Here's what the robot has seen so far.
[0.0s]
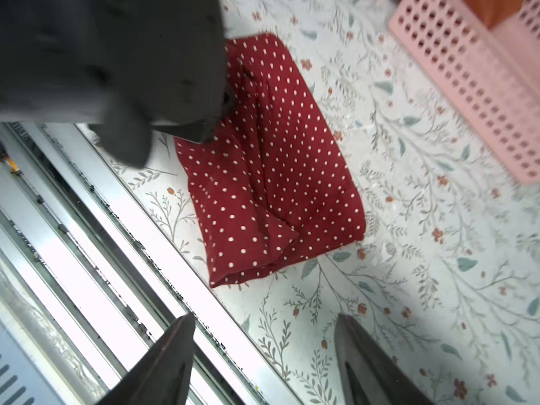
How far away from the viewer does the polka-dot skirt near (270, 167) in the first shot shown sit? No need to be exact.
28 cm
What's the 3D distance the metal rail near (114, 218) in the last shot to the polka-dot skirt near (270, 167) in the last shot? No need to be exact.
18 cm
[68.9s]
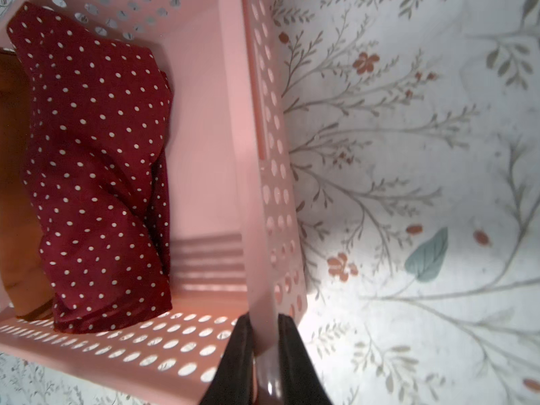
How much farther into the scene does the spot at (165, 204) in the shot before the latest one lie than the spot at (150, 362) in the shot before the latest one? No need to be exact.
18 cm
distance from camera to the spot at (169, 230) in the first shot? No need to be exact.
24 cm
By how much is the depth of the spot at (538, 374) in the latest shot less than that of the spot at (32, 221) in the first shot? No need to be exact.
10 cm
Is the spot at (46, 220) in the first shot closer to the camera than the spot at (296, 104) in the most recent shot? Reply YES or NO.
NO
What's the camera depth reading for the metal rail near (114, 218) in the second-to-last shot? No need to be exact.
24 cm
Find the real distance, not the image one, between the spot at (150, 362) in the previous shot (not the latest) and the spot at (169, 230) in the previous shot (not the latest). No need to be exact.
19 cm
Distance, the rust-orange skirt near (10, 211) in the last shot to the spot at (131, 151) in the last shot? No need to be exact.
15 cm
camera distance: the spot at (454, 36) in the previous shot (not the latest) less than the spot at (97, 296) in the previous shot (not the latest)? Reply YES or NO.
NO
